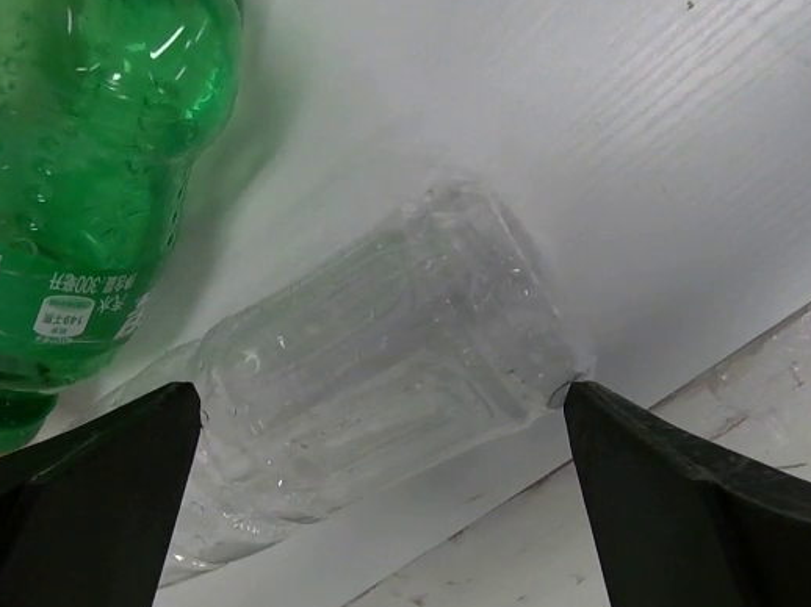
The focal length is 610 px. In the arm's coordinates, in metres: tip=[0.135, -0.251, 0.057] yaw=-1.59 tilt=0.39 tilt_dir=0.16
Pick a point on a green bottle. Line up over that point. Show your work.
Green bottle: pixel (75, 83)
Spot straight below the gripper: (397, 303)
Gap right in the picture ≈ -0.055 m
Gap up in the picture ≈ 0.071 m
Picture right, in the arm's axes = (cos(yaw), sin(yaw)) = (cos(-1.59), sin(-1.59)) = (-0.019, -1.000)
Picture up, in the arm's axes = (-sin(yaw), cos(yaw)) = (1.000, -0.019)
Move = gap right · picture right + gap up · picture up = -0.055 · (-0.019, -1.000) + 0.071 · (1.000, -0.019) = (0.072, 0.054) m
Goal = tip + move = (0.135, -0.251) + (0.072, 0.054) = (0.207, -0.197) m
Length of the move = √(0.072² + 0.054²) = 0.090 m
Already lined up (within 0.02 m)? 0.090 ≥ 0.02, so no
